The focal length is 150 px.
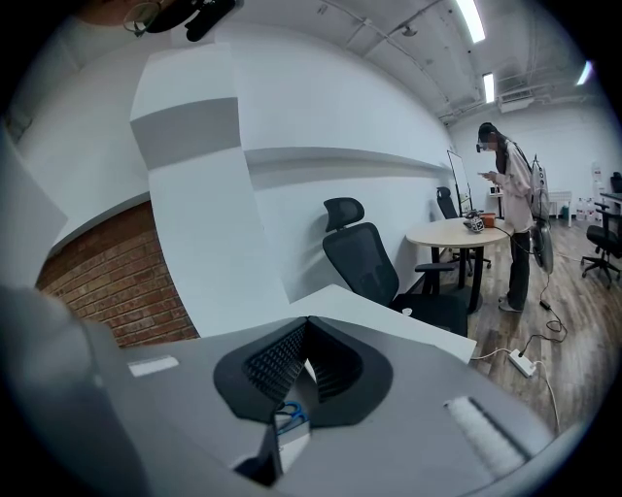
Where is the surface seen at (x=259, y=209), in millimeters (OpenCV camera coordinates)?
(-266, -204, 759)

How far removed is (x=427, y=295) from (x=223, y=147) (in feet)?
4.671

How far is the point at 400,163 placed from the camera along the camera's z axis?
4.359 feet

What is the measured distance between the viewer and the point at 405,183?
4.567ft

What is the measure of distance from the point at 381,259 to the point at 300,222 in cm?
57.5

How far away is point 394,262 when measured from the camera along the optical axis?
1.309 metres

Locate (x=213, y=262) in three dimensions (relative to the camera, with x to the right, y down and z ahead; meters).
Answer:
(-0.371, 0.061, 0.508)

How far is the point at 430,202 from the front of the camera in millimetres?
1711

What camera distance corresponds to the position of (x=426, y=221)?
5.363 ft

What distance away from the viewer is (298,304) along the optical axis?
63.1 cm

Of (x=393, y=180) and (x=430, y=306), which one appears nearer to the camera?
(x=430, y=306)

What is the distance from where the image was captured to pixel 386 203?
1.220 meters

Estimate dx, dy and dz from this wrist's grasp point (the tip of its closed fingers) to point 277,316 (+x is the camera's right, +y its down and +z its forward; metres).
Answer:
(-0.139, 0.269, 0.522)

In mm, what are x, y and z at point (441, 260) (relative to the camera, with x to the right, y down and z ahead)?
(2076, 216, 1842)

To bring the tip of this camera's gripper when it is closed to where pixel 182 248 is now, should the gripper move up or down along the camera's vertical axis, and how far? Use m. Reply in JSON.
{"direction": "up", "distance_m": 0.049}

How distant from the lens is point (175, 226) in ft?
1.434

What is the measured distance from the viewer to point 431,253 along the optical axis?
115.4 centimetres

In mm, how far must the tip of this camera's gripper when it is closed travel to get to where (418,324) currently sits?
406

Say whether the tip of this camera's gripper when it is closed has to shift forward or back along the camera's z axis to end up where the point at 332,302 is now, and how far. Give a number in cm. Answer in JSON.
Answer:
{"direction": "forward", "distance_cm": 46.9}

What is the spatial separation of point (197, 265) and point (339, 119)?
1.155 meters

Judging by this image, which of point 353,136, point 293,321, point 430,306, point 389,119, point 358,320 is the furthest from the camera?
point 389,119

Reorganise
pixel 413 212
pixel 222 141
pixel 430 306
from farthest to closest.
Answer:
1. pixel 413 212
2. pixel 430 306
3. pixel 222 141

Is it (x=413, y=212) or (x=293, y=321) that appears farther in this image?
(x=413, y=212)

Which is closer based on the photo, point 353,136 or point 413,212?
point 353,136

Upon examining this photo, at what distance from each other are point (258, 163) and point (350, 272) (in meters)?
0.773

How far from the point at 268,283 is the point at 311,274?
359mm

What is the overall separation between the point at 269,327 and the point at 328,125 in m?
1.048
